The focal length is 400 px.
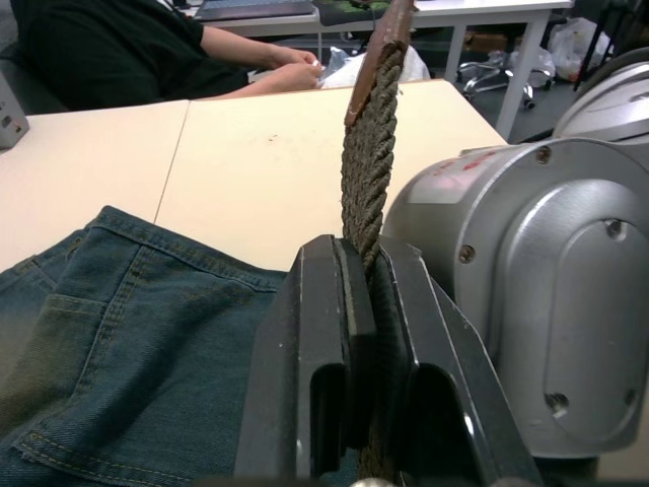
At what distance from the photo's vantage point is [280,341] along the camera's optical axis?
6.1 centimetres

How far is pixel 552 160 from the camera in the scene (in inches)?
4.41

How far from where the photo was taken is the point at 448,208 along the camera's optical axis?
11.9 cm

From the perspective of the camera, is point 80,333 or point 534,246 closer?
point 534,246

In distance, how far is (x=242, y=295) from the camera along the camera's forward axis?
0.308 m

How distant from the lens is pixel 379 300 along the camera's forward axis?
70mm

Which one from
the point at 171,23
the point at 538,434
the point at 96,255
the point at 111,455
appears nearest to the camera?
the point at 538,434

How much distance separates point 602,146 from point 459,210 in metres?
0.044

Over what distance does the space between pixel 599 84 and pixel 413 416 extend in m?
0.200

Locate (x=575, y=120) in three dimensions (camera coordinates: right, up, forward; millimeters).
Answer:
(117, 56, 184)

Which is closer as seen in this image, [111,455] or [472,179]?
[472,179]

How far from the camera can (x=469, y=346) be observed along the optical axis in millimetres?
61

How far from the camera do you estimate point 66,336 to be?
0.246 metres

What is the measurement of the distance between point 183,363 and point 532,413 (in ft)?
0.706

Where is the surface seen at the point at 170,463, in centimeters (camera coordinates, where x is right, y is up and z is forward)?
(-8.3, -12.1, 21.6)

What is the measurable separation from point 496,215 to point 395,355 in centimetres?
6.9

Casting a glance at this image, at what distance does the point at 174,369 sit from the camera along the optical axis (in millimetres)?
256

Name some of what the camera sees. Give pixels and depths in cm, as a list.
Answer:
- person (153, 52): 82.5 cm
